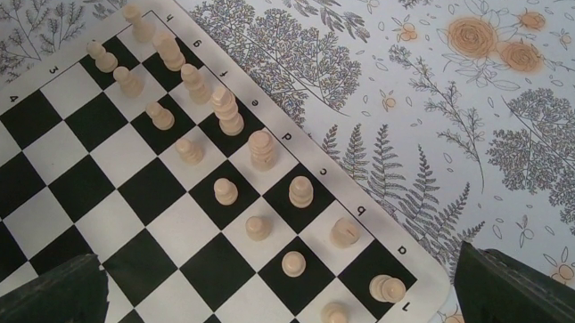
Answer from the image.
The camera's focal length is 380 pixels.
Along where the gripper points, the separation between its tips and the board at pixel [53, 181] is 16.3 centimetres.
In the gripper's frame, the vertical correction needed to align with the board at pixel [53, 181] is 7.6 centimetres down.
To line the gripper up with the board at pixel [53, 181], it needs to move 17.5 centimetres left.
